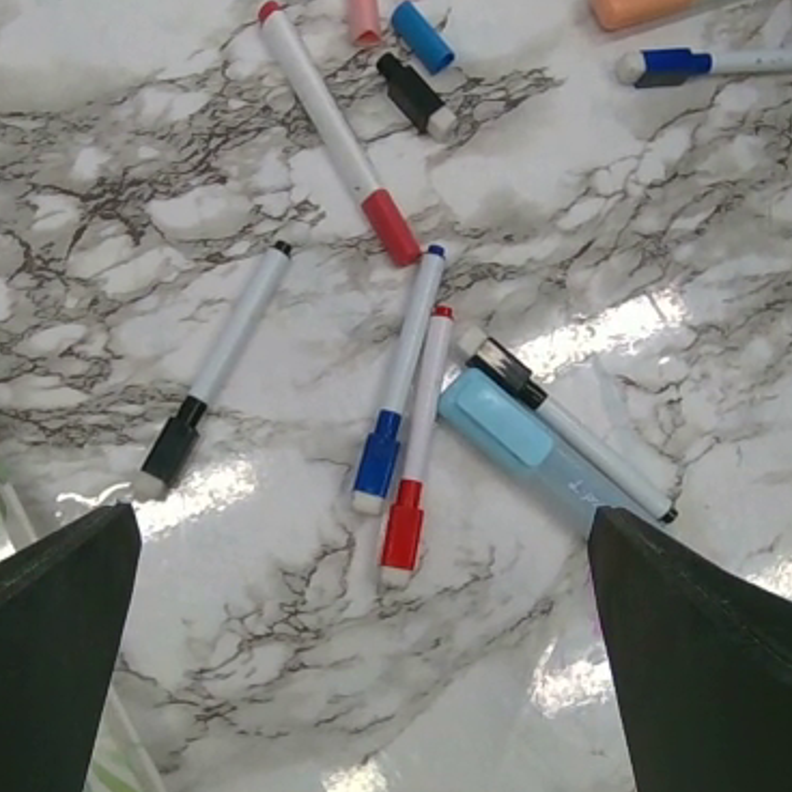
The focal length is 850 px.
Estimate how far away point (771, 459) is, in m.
0.35
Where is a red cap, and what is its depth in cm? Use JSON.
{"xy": [382, 211], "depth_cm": 33.8}
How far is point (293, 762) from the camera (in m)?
0.31
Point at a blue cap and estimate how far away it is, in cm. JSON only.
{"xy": [409, 24], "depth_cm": 35.1}
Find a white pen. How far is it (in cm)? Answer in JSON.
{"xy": [483, 351], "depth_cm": 33.1}
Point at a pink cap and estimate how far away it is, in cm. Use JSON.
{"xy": [362, 7], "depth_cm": 35.1}
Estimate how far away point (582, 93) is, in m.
0.37
